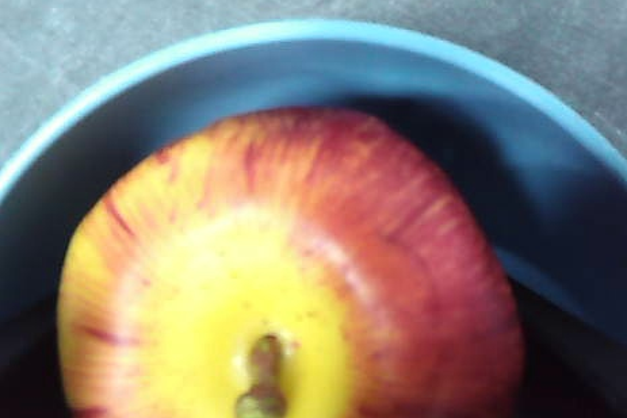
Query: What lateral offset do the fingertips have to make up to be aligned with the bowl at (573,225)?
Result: right 2.0 inches
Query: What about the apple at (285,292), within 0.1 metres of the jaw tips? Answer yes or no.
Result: yes
